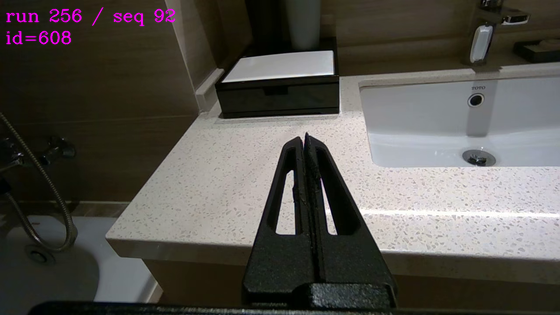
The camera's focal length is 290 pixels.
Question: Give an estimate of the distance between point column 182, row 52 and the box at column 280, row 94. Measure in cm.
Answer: 18.8

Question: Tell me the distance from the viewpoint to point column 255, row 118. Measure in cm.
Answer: 52.0

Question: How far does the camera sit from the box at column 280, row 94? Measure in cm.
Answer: 48.9

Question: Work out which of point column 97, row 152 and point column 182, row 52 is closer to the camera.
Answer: point column 182, row 52

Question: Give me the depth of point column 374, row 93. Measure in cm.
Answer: 61.2

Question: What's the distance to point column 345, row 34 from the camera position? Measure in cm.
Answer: 66.5

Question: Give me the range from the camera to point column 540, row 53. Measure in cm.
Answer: 55.3

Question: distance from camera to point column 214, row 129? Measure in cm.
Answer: 50.6

